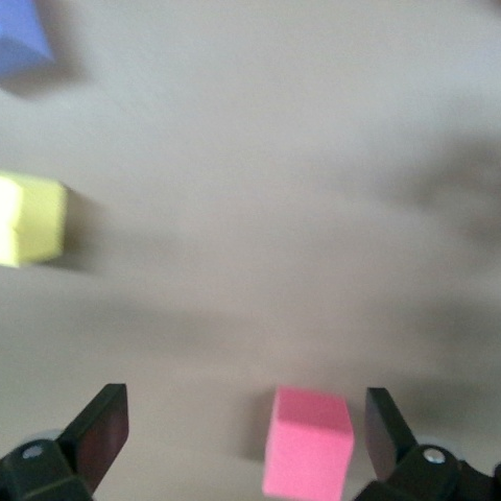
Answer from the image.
From the wrist cam's point of view, where is the red-pink cube relative to the gripper's aim, horizontally and vertically? Right 1.4 inches and down 3.4 inches
The red-pink cube: how far in front of the fingers, along the direction the hand points? 4.8 inches
